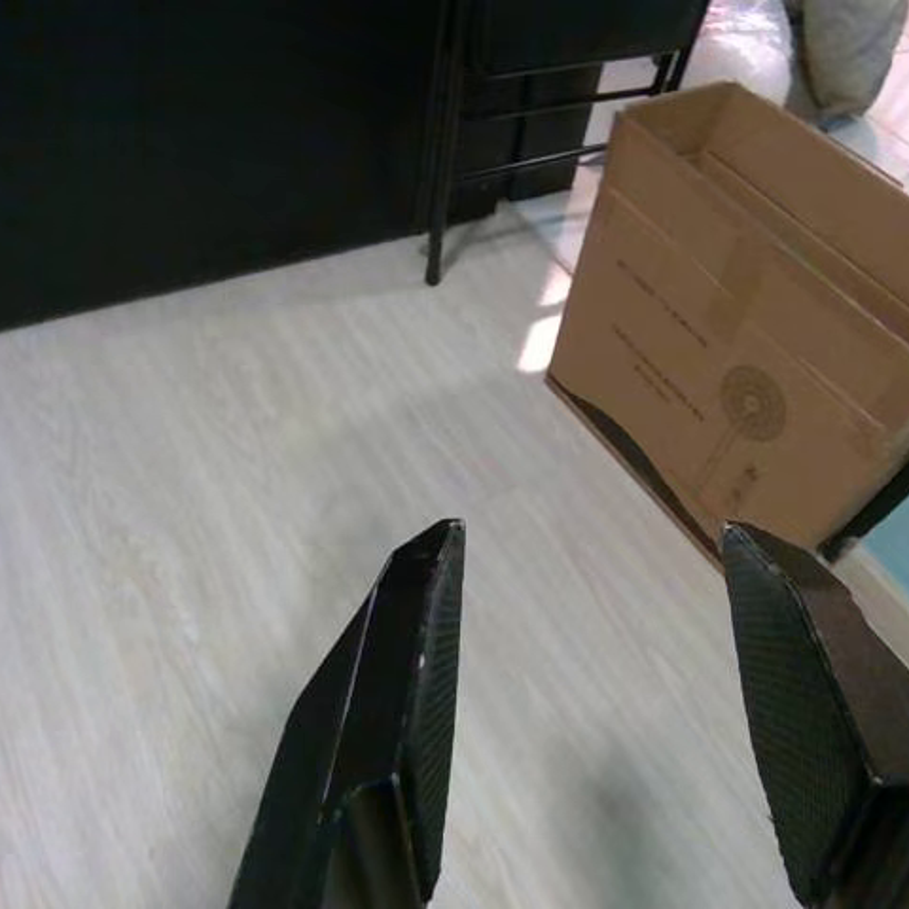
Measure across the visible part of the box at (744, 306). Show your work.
True size ≈ 39.2 cm
Edges: (625, 432), (873, 171)
Size in pixels = √((873 − 625)² + (432 − 171)²) = 360 px
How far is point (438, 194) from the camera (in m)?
1.028
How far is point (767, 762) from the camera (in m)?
0.090
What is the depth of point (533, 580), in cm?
89.7
